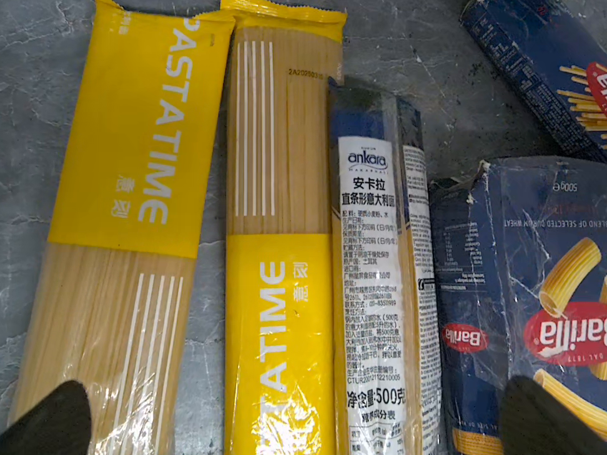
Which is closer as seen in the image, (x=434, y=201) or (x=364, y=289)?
(x=364, y=289)

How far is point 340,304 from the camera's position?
0.843 ft

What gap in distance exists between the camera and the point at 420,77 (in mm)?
329

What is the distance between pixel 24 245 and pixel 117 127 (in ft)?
0.276

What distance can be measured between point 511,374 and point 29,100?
12.80 inches

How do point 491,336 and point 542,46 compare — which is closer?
point 491,336

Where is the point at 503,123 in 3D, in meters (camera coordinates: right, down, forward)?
(0.168, -0.083, 0.348)

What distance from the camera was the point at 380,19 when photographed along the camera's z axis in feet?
1.057

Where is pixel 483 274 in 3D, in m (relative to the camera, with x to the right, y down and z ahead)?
(0.109, 0.025, 0.260)

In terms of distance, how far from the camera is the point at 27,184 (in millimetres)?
247

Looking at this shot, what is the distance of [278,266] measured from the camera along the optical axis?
0.257 m

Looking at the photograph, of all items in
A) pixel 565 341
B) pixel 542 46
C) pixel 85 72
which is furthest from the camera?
pixel 542 46

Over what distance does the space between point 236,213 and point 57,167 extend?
0.113m

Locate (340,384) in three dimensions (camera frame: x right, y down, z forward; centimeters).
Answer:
(2.1, 8.3, 25.5)

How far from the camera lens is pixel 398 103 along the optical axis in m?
0.282

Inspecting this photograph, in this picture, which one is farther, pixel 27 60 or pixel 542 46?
pixel 542 46

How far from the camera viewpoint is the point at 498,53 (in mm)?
331

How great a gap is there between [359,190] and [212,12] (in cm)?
14.7

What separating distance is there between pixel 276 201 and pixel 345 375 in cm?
10.2

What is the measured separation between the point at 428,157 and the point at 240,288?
0.571ft

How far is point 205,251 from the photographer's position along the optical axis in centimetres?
27.4

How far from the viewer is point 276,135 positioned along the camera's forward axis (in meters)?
0.263

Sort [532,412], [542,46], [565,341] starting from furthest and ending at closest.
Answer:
[542,46] → [565,341] → [532,412]
